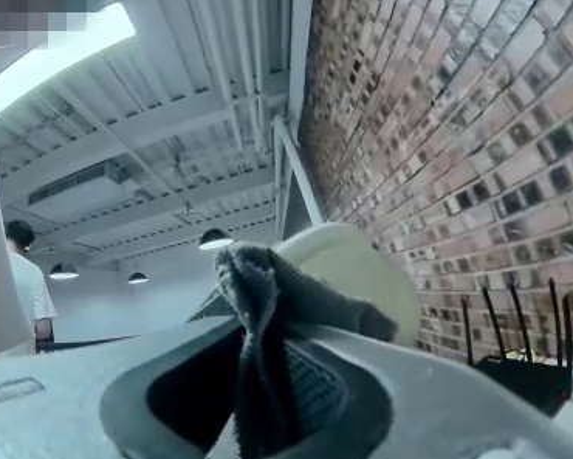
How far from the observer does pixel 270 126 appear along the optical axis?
2219mm

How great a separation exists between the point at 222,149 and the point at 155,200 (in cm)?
154.3

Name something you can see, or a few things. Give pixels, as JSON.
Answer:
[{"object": "pot", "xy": [353, 267]}, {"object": "dark grey cloth", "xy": [260, 335]}]

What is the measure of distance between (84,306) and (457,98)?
18.782 feet

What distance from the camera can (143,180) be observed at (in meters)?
2.447

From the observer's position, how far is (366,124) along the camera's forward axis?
0.954m

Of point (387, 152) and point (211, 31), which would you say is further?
point (211, 31)

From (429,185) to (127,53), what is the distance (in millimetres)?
2060

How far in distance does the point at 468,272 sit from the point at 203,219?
387.1 cm

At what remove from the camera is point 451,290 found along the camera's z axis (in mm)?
743

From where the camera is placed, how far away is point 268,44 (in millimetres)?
1619

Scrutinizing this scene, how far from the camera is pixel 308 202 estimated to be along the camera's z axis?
69.28 inches

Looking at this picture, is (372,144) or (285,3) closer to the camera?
(372,144)

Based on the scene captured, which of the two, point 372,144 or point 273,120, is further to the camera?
point 273,120

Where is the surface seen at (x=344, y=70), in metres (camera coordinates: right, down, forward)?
(0.286, -0.715, 0.924)

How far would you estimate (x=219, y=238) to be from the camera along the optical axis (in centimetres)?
314.7

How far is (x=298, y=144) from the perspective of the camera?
6.757 ft

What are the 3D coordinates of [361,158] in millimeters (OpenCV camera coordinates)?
(374, -337, 1101)
